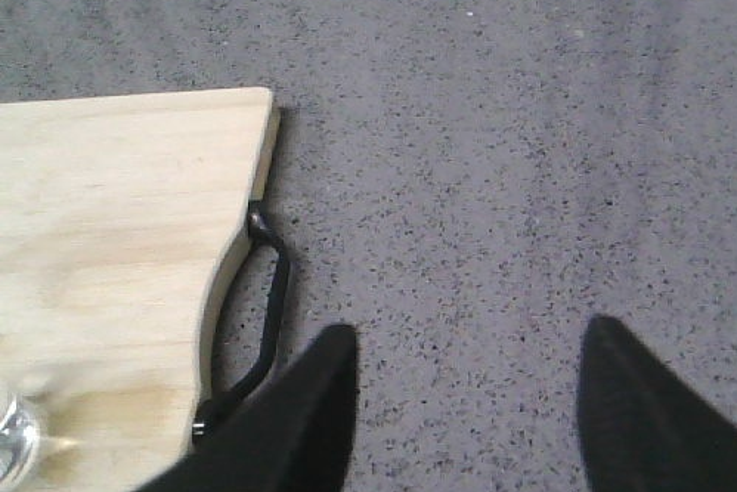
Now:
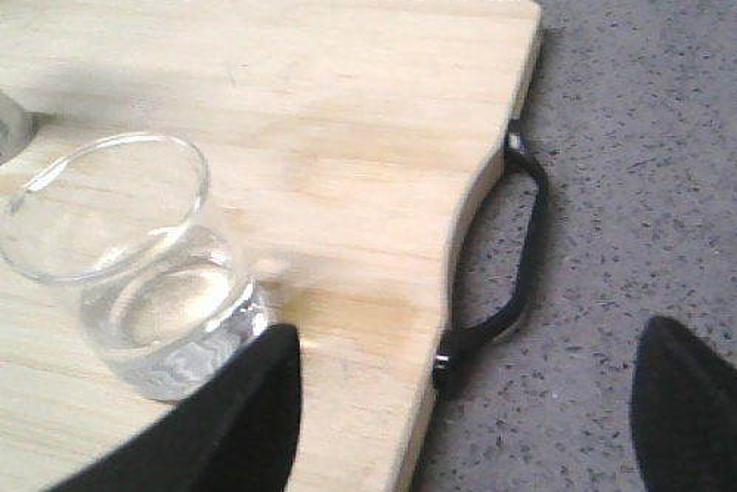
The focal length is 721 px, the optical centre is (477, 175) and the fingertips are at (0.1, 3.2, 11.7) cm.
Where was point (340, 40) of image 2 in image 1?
[85, 151]
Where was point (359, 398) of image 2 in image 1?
[128, 477]
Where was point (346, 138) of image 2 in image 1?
[97, 246]
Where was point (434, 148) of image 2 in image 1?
[181, 241]
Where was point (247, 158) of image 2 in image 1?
[4, 284]
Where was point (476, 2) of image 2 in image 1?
[212, 95]
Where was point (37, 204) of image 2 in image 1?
out of view
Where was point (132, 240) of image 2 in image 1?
out of view
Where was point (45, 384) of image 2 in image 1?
out of view
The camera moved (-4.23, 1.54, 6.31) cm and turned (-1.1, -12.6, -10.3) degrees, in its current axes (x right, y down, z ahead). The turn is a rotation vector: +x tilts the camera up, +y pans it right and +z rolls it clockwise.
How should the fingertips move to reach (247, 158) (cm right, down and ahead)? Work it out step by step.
Same point in image 1: (4, 284)
Lens distortion: too large to triangulate
Depth ≈ 27.5 cm
Right of the camera = (x − centre x) × depth / focal length = (247 − 477) × 27.5 / 721 = -8.8 cm
Down from the camera = (y − centre y) × depth / focal length = (158 − 175) × 27.5 / 721 = -0.6 cm
From the fingertips = (right, down, depth) − fingertips = (-8.8, -0.6, 27.5) − (0.1, 3.2, 11.7) = (-8.9, -3.8, 15.8) cm
If I closed now, would that point be between the fingertips? no
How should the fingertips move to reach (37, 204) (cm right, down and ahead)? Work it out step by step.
Same point in image 1: out of view, so can't triangulate
Depth ≈ 18.7 cm
Right of the camera = (x − centre x) × depth / focal length = (37 − 477) × 18.7 / 721 = -11.4 cm
Down from the camera = (y − centre y) × depth / focal length = (204 − 175) × 18.7 / 721 = 0.8 cm
From the fingertips = (right, down, depth) − fingertips = (-11.4, 0.8, 18.7) − (0.1, 3.2, 11.7) = (-11.5, -2.4, 7.0) cm
If I closed now, would that point be between the fingertips? no
